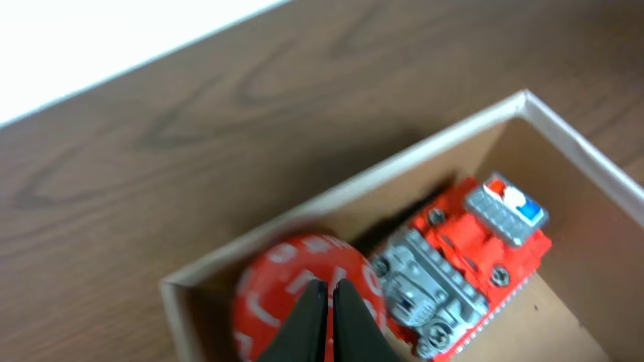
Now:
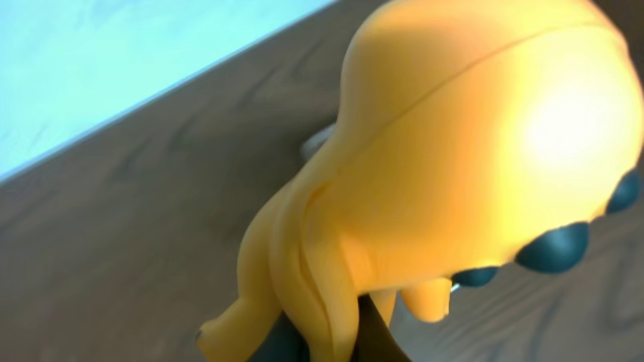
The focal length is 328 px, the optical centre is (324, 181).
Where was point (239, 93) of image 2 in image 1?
[152, 115]
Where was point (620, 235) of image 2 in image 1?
out of view
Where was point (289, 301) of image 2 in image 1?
moved
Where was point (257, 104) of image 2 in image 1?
[174, 136]
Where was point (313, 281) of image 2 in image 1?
moved
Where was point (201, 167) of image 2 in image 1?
[57, 244]
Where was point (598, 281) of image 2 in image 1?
out of view
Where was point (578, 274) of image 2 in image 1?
out of view
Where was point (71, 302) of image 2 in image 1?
out of view
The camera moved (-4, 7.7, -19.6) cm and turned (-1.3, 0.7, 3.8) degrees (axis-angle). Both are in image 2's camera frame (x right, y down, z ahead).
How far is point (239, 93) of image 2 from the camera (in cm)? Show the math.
Match in image 1: (152, 115)
Lens distortion: small
Corrected for the turn = (152, 115) rotated by (1.3, -0.7, -3.8) degrees = (142, 119)
Disparity in x = 142 - 239 = -97 px
Pixels from centre = 142 - 324 = -182 px
Depth = (focal length · move right - pixels from centre · move ahead) / disparity = (328 · (-4) - (-182) · (-19.6)) / (-97) = (-1312 - 3567.2) / (-97) = -4879.2 / (-97) = 50.3 cm
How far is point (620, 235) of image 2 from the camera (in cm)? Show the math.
Match in image 1: out of view, so can't triangulate
Depth by eye ≈ 35.2 cm
